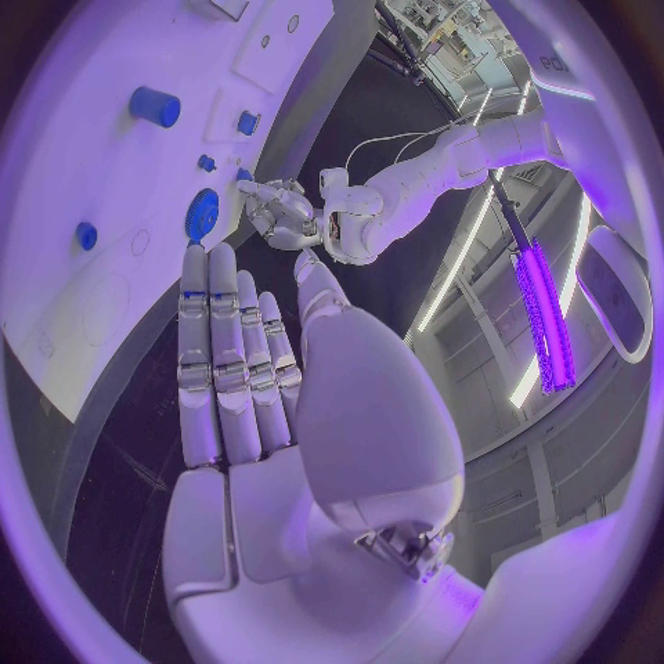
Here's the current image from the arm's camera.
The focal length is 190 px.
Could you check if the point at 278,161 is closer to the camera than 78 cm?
yes
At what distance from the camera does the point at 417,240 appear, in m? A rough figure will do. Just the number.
1.15
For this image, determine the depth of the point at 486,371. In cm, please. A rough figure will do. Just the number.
213
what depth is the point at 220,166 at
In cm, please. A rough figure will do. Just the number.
19
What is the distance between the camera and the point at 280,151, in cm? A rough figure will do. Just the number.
35
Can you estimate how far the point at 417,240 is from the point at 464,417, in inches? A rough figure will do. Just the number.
89
